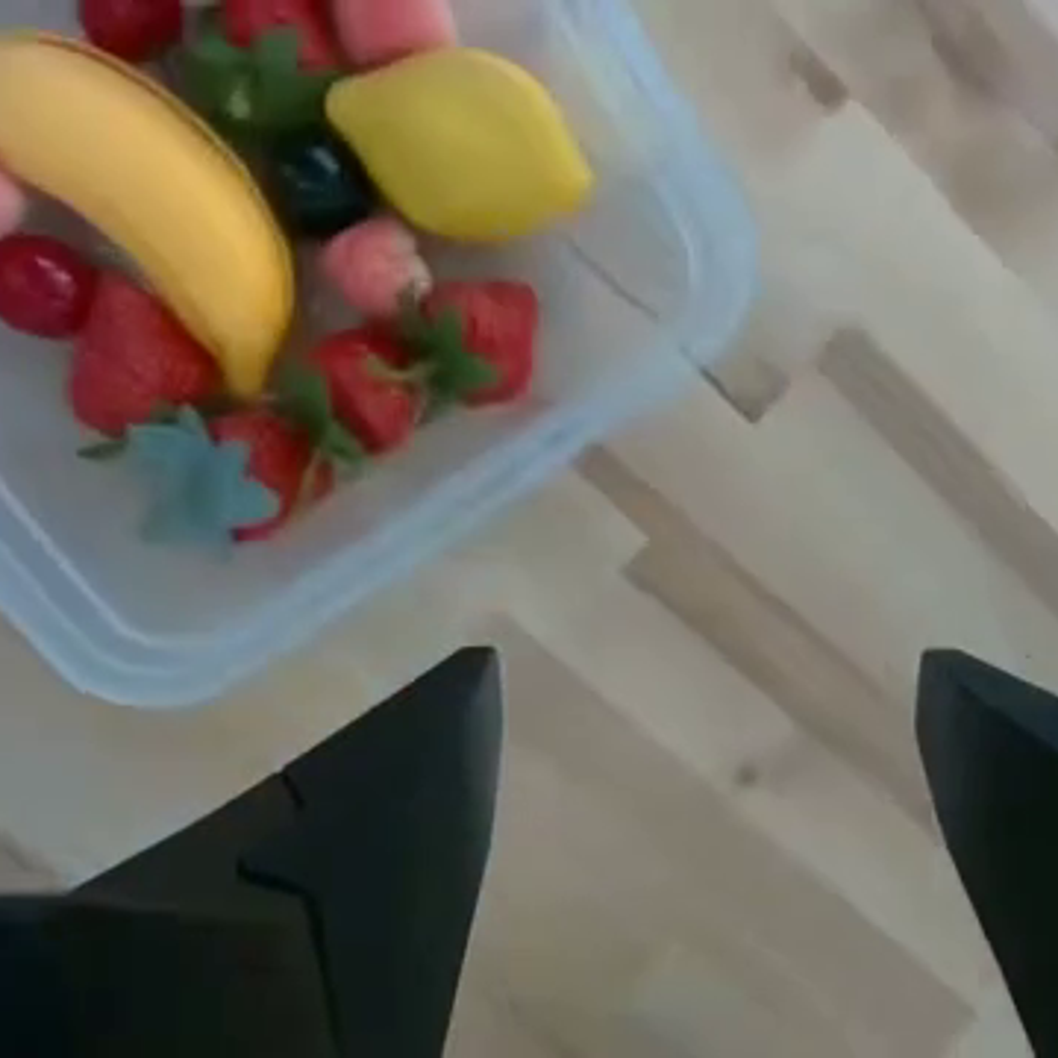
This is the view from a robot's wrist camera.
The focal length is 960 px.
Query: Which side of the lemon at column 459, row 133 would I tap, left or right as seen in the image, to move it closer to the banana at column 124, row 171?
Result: right
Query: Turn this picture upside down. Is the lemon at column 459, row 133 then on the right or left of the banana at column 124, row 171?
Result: left
